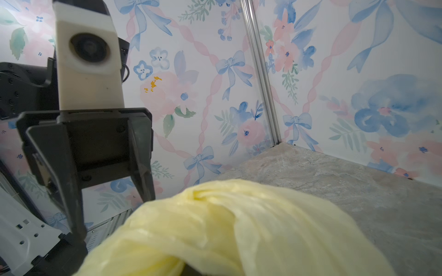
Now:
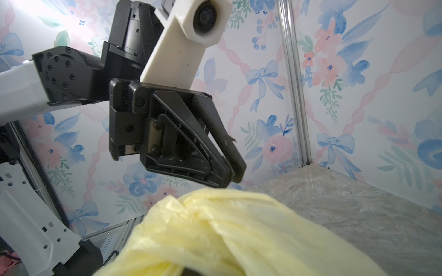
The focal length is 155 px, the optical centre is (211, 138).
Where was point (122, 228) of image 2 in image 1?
[107, 224]
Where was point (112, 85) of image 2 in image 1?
moved
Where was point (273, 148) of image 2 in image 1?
[246, 132]
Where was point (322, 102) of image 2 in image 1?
[284, 86]
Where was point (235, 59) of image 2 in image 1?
[203, 50]
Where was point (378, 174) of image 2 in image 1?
[330, 143]
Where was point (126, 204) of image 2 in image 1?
[109, 201]
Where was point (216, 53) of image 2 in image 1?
[185, 46]
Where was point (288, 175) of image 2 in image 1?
[260, 155]
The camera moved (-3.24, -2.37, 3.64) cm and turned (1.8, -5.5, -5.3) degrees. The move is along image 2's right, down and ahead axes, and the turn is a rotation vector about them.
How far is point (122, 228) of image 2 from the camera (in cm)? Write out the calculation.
In image 1: (107, 224)
Lens distortion: small, but non-square pixels can throw off triangulation
Depth by eye ~ 57.6 cm
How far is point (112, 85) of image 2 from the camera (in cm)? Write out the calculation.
In image 1: it moved, so can't triangulate
Depth by eye ~ 11.3 cm
